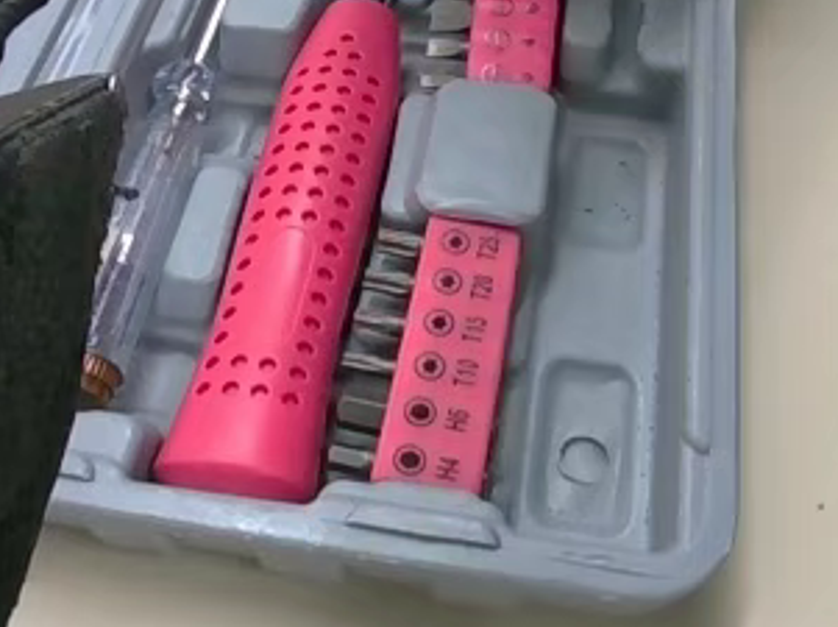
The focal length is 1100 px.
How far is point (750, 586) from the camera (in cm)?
15.6
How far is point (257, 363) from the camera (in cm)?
15.8
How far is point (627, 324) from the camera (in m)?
0.177
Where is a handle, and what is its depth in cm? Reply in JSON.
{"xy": [246, 438], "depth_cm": 15.0}
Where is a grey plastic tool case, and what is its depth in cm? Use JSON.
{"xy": [611, 514], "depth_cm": 15.6}
